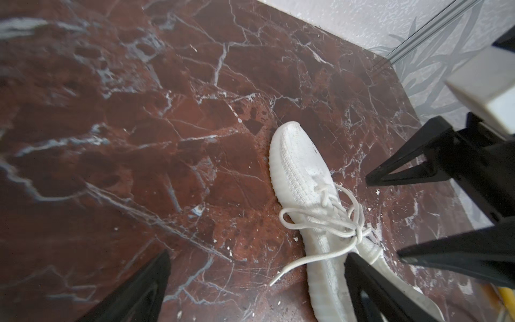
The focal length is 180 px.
Question: Should you shift left or right to be lined up with the shoe?
[a] left
[b] right
Answer: [b]

Question: Can you tell how far the shoe is from the camera?
[a] 561 mm
[b] 323 mm
[c] 974 mm
[d] 186 mm
Answer: [d]

